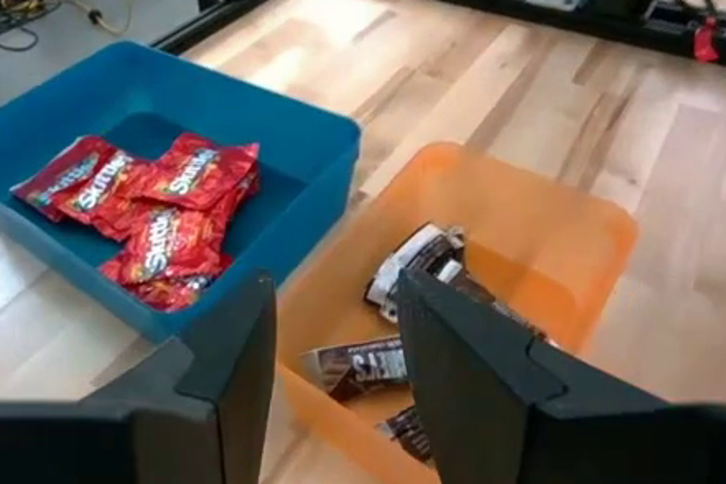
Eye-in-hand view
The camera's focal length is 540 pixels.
Does shifting the blue rectangular plastic bin at column 132, row 96 leftward increase its distance from the gripper?

yes

Tell me whether the red candy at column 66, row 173 needs to go down or up in the image to reach the blue rectangular plastic bin at column 132, row 96.

up

Answer right or left: where is the blue rectangular plastic bin at column 132, row 96 relative to the orange bin at column 550, row 236 in the photo?

left

compared to the blue rectangular plastic bin at column 132, row 96, is the orange bin at column 550, row 236 closer to or farther from the camera?

closer

